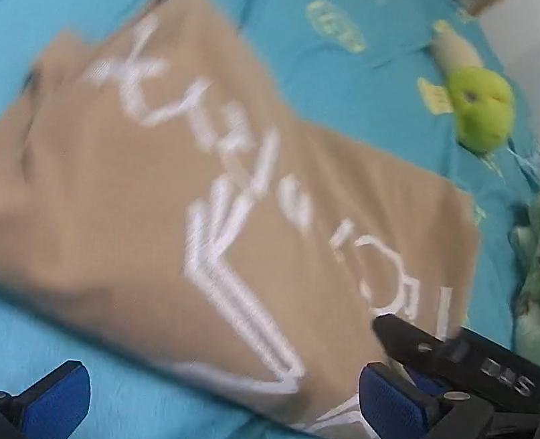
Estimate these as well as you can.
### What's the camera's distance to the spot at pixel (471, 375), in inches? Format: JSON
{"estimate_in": 7.4}

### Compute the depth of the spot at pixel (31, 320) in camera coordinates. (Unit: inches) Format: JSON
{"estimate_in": 6.8}

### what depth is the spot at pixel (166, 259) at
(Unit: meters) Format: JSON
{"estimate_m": 0.167}

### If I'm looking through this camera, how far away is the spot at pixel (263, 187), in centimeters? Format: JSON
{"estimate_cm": 21.2}

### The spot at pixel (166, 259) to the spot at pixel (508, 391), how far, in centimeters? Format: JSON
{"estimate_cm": 14.3}

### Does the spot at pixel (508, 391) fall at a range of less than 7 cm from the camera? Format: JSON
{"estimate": false}

